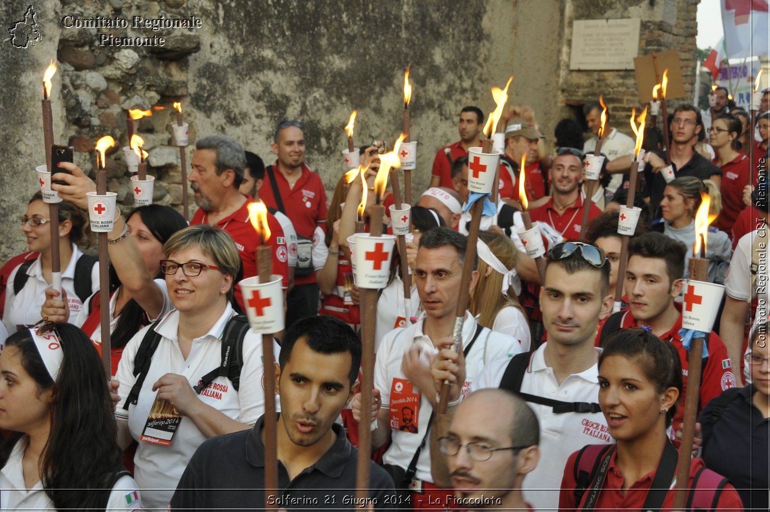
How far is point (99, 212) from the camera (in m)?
3.14
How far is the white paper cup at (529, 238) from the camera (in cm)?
435.2
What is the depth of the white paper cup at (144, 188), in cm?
453.5
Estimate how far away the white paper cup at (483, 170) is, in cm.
246.5
